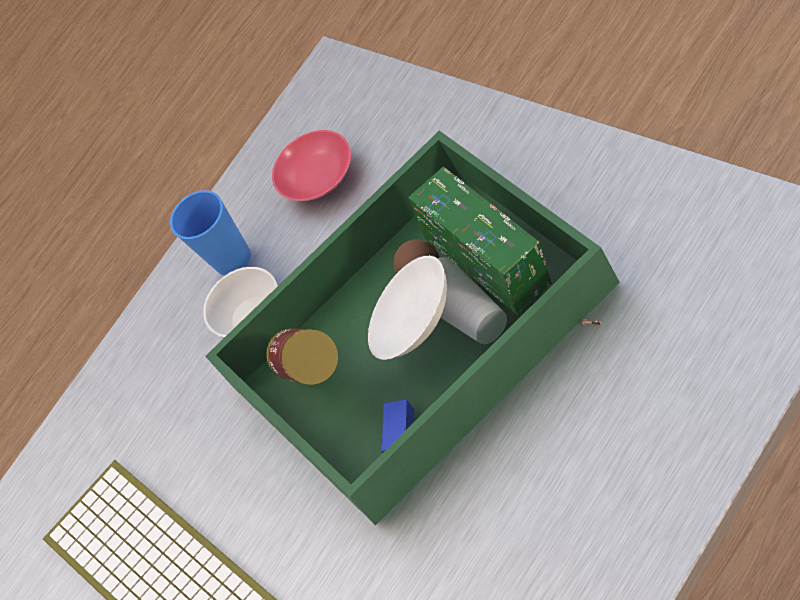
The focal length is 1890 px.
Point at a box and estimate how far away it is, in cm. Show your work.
Pixel: (481, 240)
Edges: (418, 188), (543, 290)
Size in pixels = √((543 - 418)² + (290 - 188)²) = 161 px
Physical size ≈ 18.8 cm
Depth = focal length × physical size / size in pixels = 1890 × 18.8 / 161 = 220.7 cm
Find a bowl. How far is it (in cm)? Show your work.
Pixel: (408, 308)
Edges: (384, 358), (434, 258)
Size in pixels = √((434 - 384)² + (358 - 258)²) = 112 px
Physical size ≈ 13.0 cm
Depth = focal length × physical size / size in pixels = 1890 × 13.0 / 112 = 219.4 cm
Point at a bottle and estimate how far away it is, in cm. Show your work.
Pixel: (302, 355)
Edges: (302, 329), (302, 382)
Size in pixels = 382 - 329 = 53 px
Physical size ≈ 6.0 cm
Depth = focal length × physical size / size in pixels = 1890 × 6.0 / 53 = 214.0 cm
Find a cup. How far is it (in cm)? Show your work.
Pixel: (470, 306)
Edges: (445, 319), (478, 286)
Size in pixels = √((478 - 445)² + (319 - 286)²) = 47 px
Physical size ≈ 5.5 cm
Depth = focal length × physical size / size in pixels = 1890 × 5.5 / 47 = 221.2 cm
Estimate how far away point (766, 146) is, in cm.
306.3
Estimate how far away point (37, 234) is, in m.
3.599
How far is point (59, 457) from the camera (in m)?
2.380
